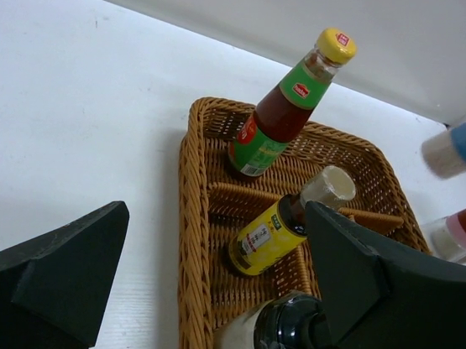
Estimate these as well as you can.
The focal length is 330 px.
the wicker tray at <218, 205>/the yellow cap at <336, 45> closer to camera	yellow cap
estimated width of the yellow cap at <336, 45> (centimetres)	3.3
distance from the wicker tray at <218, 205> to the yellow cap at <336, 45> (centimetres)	17.9
